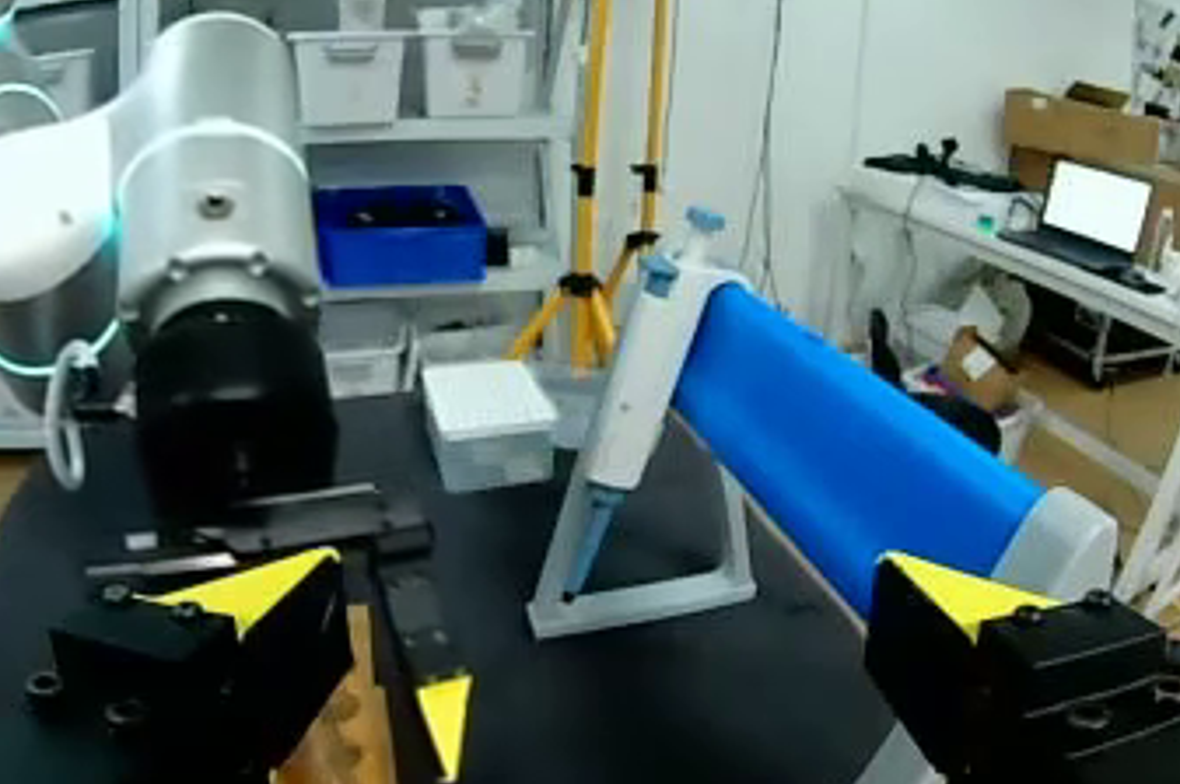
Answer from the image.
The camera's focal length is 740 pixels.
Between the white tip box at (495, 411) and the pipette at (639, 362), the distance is 32.4 centimeters.
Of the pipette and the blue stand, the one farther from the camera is the pipette.
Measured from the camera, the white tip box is 64.5 centimeters away.
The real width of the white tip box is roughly 11.7 centimeters.
